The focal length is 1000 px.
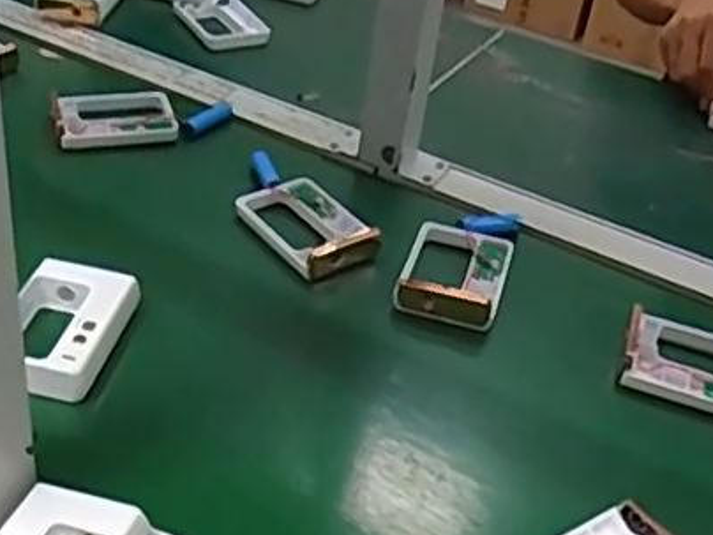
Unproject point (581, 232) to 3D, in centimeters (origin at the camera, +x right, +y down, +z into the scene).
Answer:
(17.3, -2.7, 77.8)

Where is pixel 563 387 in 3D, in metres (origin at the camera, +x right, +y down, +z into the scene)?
(0.134, 0.078, 0.656)

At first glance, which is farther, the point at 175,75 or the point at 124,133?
the point at 175,75

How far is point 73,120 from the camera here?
2.664ft

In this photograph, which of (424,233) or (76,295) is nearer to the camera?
(76,295)

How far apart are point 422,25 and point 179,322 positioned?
0.285 m

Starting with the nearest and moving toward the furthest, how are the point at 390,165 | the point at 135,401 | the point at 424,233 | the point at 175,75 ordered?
1. the point at 135,401
2. the point at 424,233
3. the point at 390,165
4. the point at 175,75

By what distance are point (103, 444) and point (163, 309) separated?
0.336 ft

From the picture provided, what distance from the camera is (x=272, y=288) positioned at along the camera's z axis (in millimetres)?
686

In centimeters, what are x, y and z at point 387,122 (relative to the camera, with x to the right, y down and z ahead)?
(2.4, -11.5, 79.4)

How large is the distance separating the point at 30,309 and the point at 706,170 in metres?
0.592

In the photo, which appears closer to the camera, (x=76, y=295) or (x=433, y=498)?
(x=433, y=498)

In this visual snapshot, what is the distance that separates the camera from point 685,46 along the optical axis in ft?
3.105

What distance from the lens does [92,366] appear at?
574 millimetres

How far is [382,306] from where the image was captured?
687 mm

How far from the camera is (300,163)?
810 millimetres

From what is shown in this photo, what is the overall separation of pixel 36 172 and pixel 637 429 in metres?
0.479

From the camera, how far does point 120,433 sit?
59.5 centimetres

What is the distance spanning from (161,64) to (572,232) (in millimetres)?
416

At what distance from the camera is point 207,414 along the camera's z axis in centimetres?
62.2

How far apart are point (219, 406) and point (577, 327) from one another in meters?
0.246

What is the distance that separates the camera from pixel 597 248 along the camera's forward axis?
2.495 feet

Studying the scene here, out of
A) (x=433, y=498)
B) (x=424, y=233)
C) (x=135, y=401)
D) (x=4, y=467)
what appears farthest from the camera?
(x=424, y=233)
